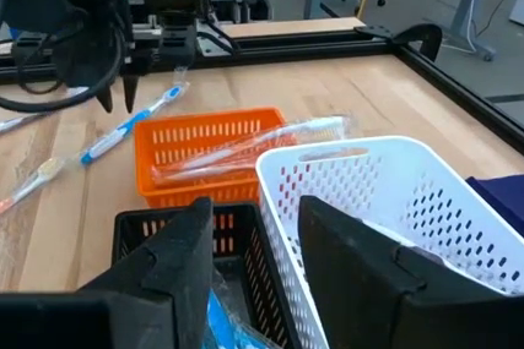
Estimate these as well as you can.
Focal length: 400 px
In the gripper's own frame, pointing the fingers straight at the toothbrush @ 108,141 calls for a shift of 13.6 cm left and 10.5 cm down.
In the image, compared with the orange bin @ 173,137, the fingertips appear lower.
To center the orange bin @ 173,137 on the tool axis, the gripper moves 5.6 cm left and 8.6 cm down.
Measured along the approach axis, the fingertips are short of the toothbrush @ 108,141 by 33.7 cm.
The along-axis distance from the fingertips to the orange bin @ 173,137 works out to 29.9 cm.
